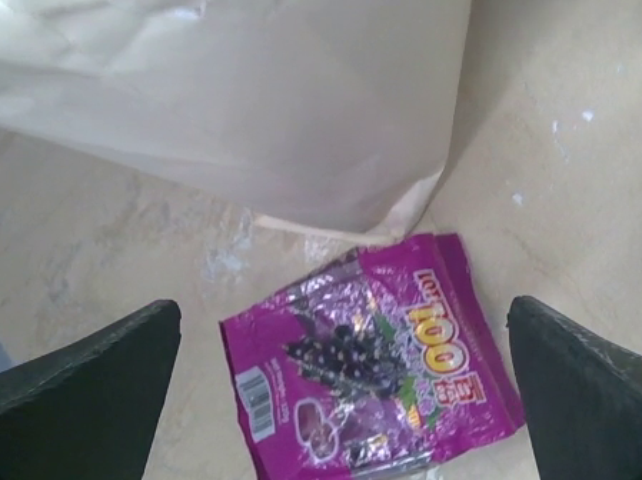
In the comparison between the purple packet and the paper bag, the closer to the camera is the paper bag.
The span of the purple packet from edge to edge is 17 cm.
